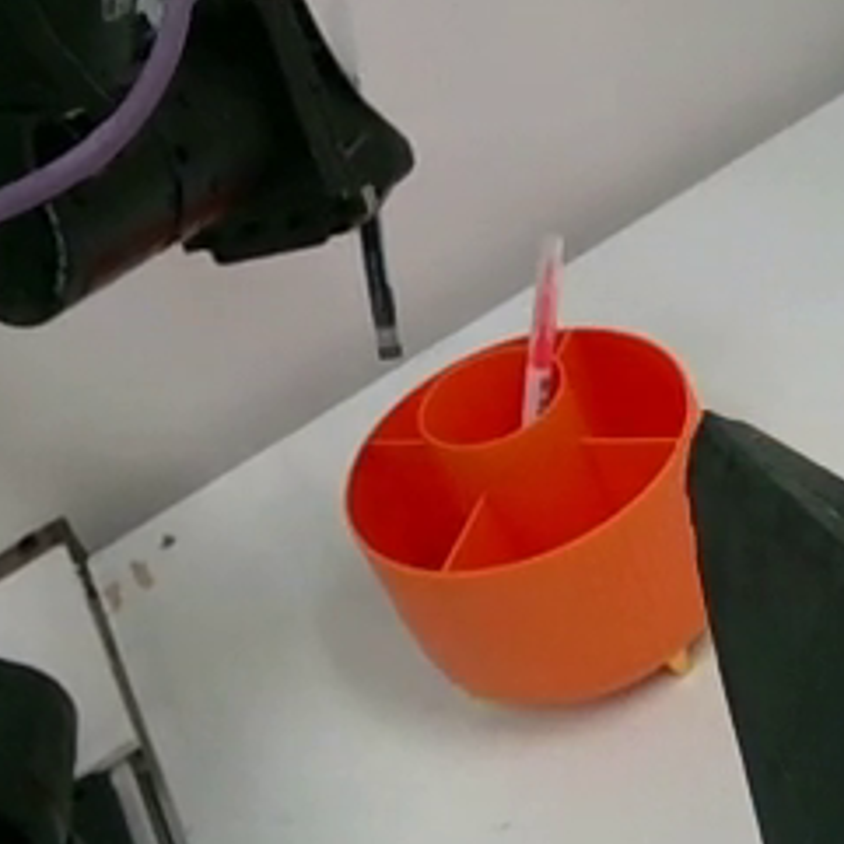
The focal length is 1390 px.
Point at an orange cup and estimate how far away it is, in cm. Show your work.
Location: (530, 548)
Endpoints: (516, 340), (533, 700)
Size in pixels = √((533 - 516)² + (700 - 340)²) = 360 px
Actual size ≈ 14.3 cm
Depth = focal length · actual size / size in pixels = 1390 · 14.3 / 360 = 55.2 cm
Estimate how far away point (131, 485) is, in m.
0.838
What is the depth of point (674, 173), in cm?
88.5
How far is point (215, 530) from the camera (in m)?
0.764
